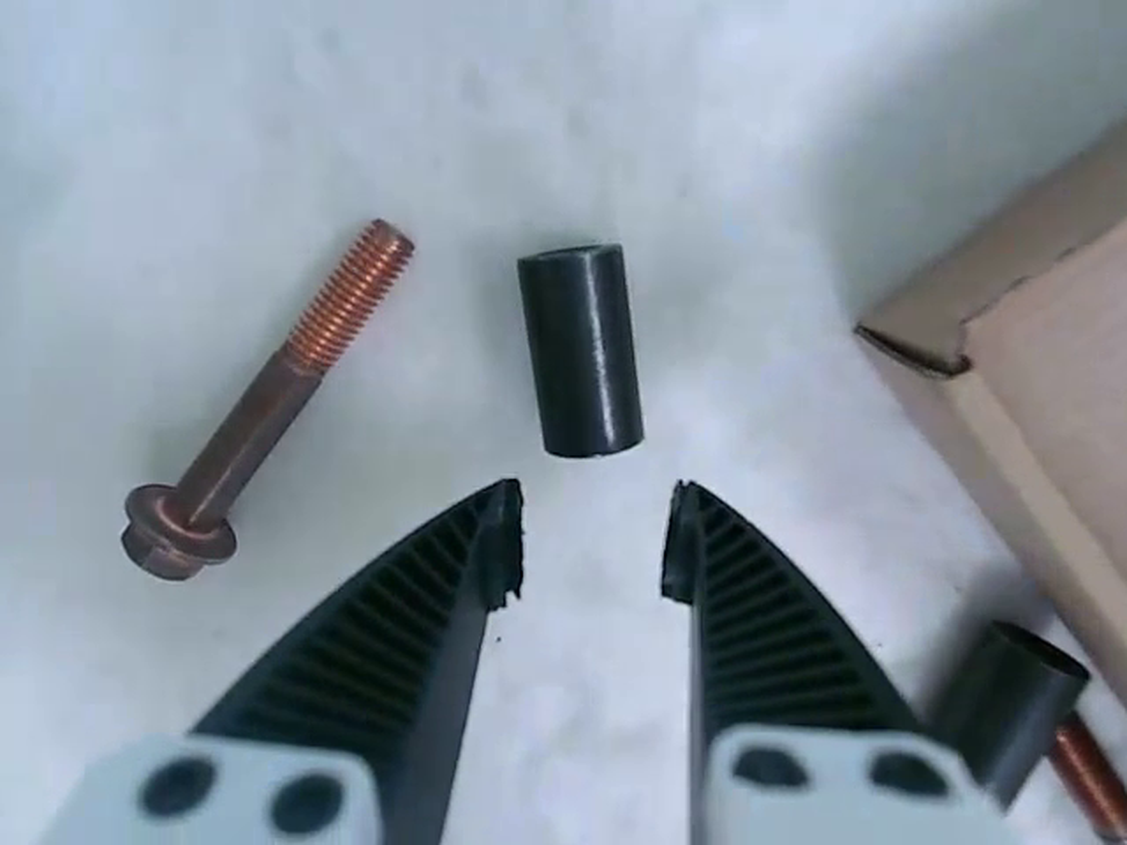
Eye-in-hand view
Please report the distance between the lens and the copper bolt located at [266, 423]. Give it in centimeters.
15 cm
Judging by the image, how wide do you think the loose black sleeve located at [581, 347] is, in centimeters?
2 cm
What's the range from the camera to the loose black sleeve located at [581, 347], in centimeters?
14 cm
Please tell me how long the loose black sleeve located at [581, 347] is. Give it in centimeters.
4 cm
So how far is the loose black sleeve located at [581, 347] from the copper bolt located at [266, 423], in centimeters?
6 cm
